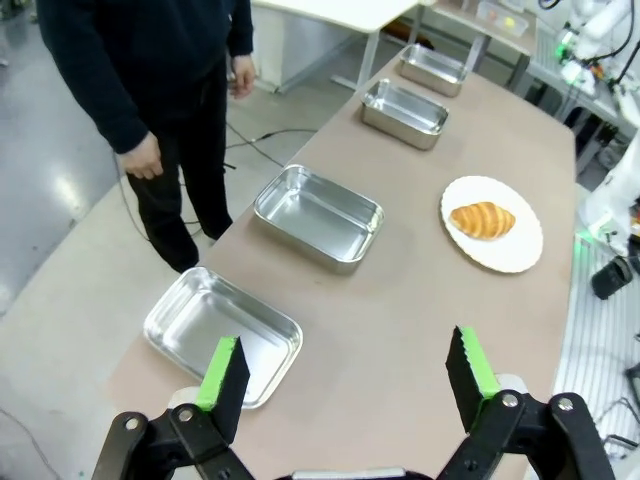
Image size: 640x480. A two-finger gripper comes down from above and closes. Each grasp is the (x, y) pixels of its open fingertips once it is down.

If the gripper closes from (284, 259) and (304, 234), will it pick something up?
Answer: Yes

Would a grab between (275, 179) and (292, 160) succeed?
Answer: No

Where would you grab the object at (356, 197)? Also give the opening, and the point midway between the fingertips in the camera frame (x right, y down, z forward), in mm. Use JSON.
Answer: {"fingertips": [[361, 231], [386, 241]], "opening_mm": 43, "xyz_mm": [85, -14, 572]}

